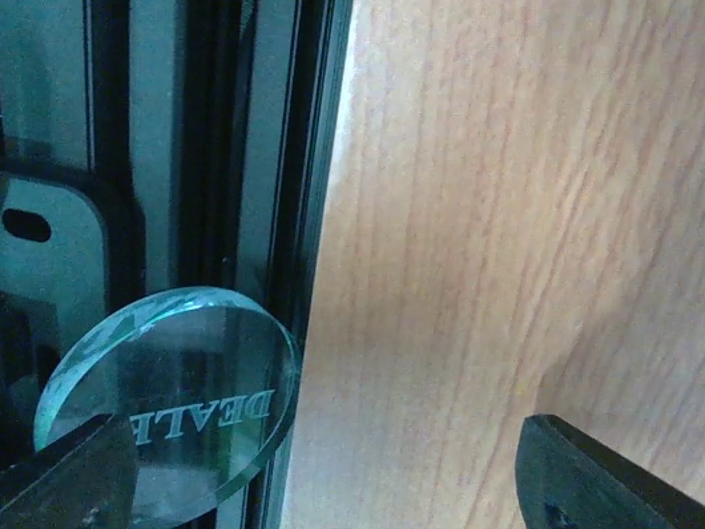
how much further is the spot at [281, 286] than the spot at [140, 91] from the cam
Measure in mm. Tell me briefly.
34 millimetres behind.
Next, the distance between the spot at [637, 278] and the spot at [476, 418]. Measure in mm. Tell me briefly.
Looks like 39 millimetres.
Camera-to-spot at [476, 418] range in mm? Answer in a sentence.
I'd estimate 104 millimetres.
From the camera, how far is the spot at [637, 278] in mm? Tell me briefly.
Close to 90 millimetres.
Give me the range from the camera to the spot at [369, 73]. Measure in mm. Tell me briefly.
82 millimetres from the camera.
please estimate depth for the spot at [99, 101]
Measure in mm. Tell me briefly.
About 96 millimetres.
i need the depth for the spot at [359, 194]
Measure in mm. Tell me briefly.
90 millimetres.
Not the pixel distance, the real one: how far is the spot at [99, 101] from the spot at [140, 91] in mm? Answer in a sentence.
That's roughly 9 millimetres.
